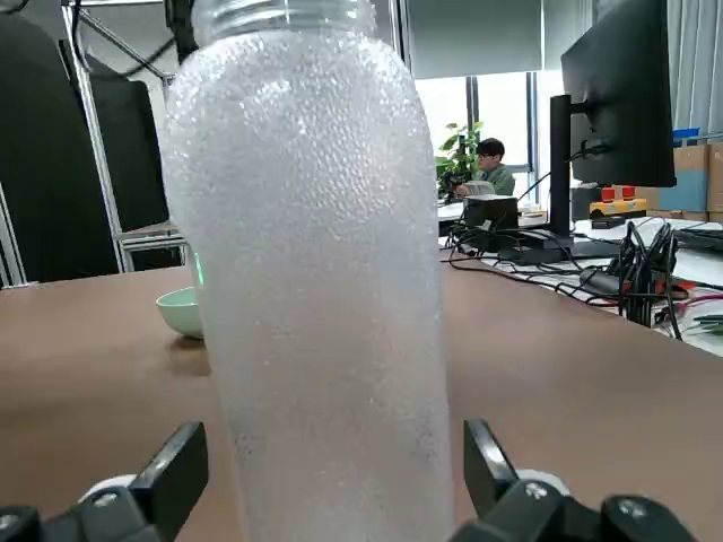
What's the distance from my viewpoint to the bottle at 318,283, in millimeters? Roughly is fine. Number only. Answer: 121
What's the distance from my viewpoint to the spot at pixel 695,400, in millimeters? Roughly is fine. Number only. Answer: 335
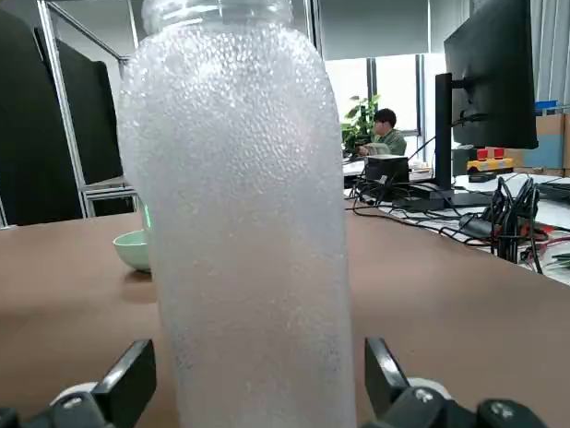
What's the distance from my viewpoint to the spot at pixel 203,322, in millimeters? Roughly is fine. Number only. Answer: 126
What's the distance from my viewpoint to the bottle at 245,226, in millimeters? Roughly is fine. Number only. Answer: 119
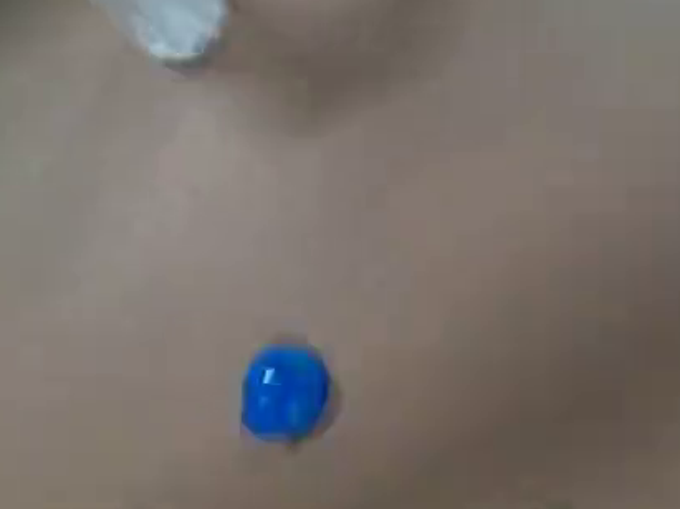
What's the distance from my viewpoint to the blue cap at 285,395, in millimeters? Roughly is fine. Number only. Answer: 438
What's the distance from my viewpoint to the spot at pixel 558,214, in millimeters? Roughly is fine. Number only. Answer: 453
